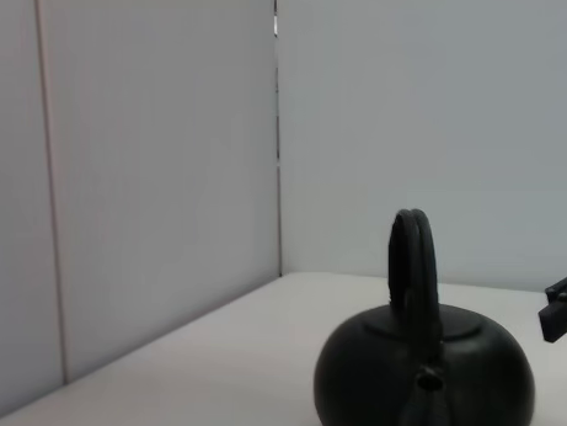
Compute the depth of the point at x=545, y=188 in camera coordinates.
0.835 meters
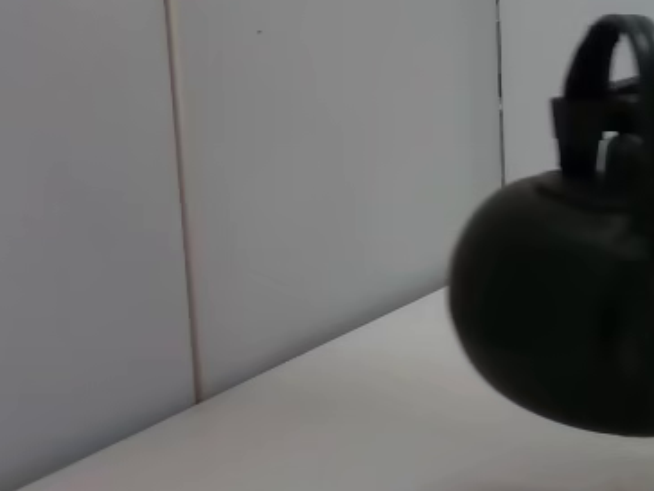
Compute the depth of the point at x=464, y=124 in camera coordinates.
0.891 meters
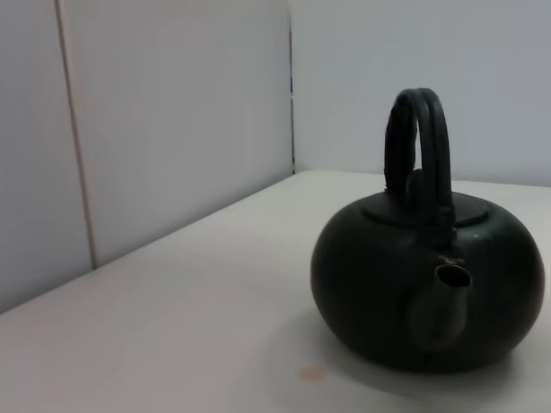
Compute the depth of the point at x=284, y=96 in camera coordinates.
0.782 meters
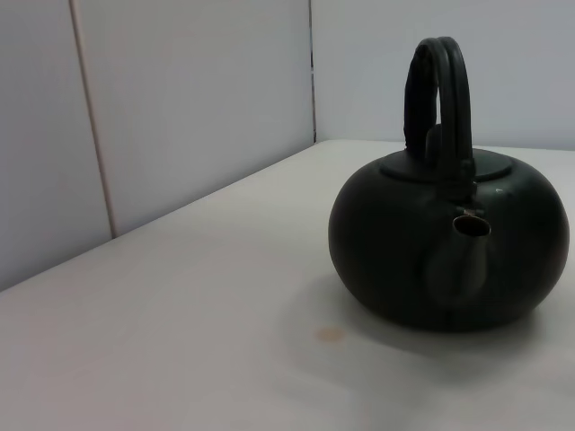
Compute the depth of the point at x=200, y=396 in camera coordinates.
0.273 meters
